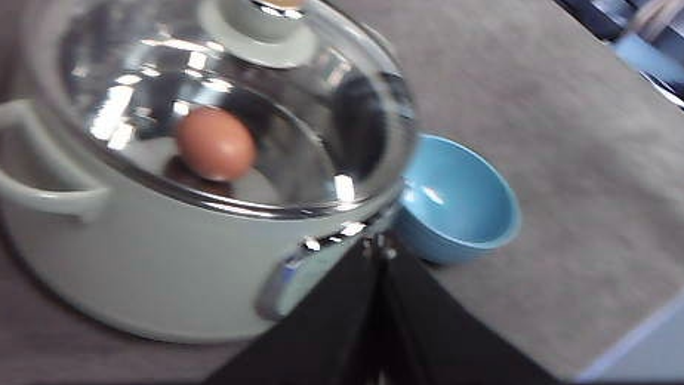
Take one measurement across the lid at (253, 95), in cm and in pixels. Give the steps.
Real size ≈ 23.4 cm
Endpoints: (29, 9), (409, 156)
Apparent size = √((409 - 29)² + (156 - 9)²) = 407 px
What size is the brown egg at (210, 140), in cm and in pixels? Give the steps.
Real size ≈ 5.1 cm
Endpoints: (187, 116), (243, 173)
Apparent size = √((243 - 187)² + (173 - 116)²) = 80 px
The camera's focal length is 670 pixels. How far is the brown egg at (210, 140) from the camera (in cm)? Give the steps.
Depth = focal length × real size / apparent size = 670 × 5.1 / 80 = 42.7 cm
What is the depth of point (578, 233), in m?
0.657
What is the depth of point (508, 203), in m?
0.560
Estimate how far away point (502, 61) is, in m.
0.870
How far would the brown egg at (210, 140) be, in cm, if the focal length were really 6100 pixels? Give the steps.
Depth = focal length × real size / apparent size = 6100 × 5.1 / 80 = 388.9 cm
